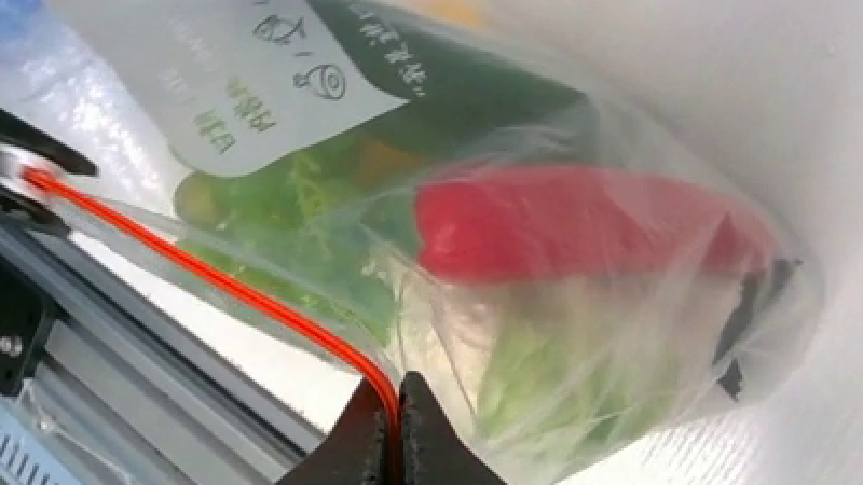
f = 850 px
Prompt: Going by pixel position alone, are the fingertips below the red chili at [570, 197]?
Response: yes

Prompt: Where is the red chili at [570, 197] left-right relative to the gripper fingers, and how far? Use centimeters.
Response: right: 5.2 cm

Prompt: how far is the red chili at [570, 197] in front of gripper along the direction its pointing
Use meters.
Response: roughly 0.105 m

